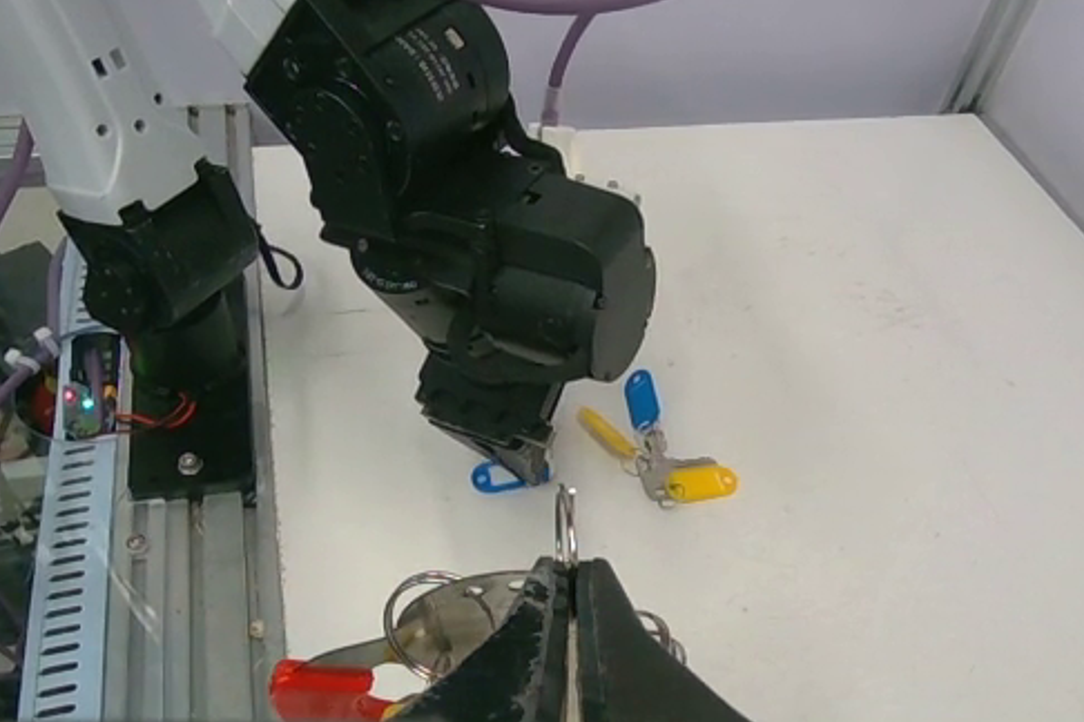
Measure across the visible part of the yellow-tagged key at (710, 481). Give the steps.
Actual size: about 4.7 cm
Opposite edges: (665, 487), (736, 479)
Size in the image = sqrt((736 - 665)^2 + (487 - 479)^2) = 71 px
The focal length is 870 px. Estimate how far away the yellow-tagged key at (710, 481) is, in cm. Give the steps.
Depth = focal length * actual size / size in the image = 870 * 4.7 / 71 = 57.6 cm
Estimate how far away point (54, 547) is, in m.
0.479
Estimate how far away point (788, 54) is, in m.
0.834
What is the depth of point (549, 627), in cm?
11.0
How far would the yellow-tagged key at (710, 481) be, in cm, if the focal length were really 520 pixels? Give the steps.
Depth = focal length * actual size / size in the image = 520 * 4.7 / 71 = 34.4 cm
